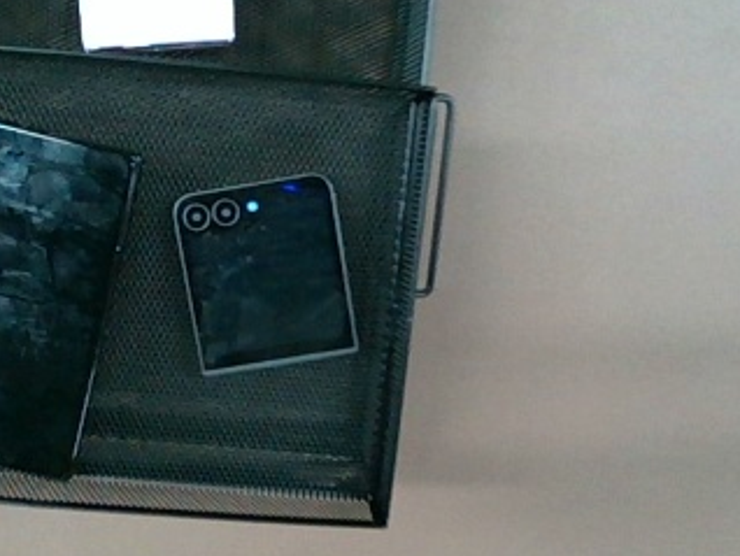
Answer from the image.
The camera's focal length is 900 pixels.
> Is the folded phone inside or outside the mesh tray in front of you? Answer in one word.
Inside
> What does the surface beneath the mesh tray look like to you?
A plain, pale beige surface
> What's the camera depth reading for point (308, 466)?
around 47.9 centimeters
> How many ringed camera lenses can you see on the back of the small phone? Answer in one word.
Two
